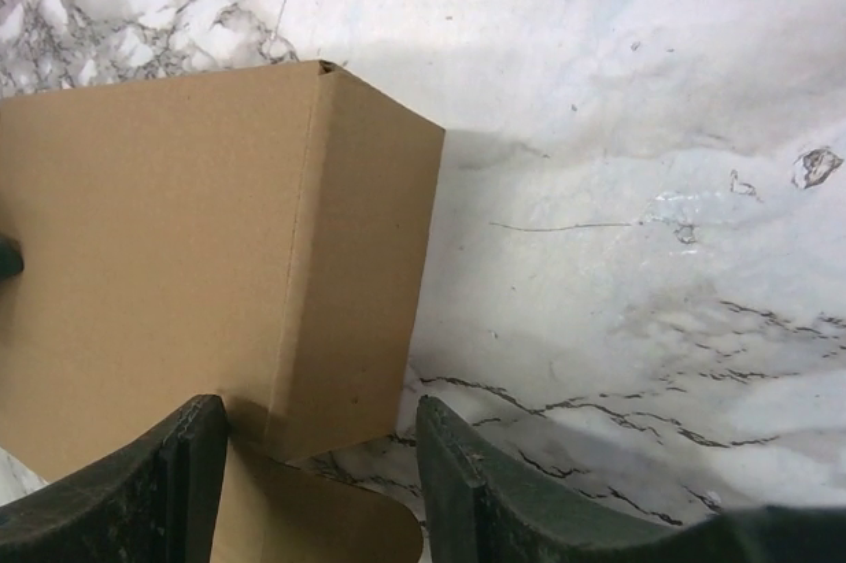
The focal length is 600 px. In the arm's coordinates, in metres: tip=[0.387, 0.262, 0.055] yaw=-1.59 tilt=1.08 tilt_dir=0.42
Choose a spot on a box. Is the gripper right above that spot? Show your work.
Box: at (210, 202)
Going straight down, the gripper lands at: (319, 407)
Offset right in the image ≈ -0.023 m
Offset up in the image ≈ 0.053 m
Image right, in the arm's axes = (cos(yaw), sin(yaw)) = (cos(-1.59), sin(-1.59)) = (-0.019, -1.000)
Image up, in the arm's axes = (-sin(yaw), cos(yaw)) = (1.000, -0.019)
Move = offset right × image right + offset up × image up = -0.023 × (-0.019, -1.000) + 0.053 × (1.000, -0.019) = (0.053, 0.022) m
New position = tip + move = (0.387, 0.262) + (0.053, 0.022) = (0.440, 0.284) m
Distance to move = √(0.053² + 0.022²) = 0.057 m
Lined up (within 0.02 m)? 0.057 ≥ 0.02, so no
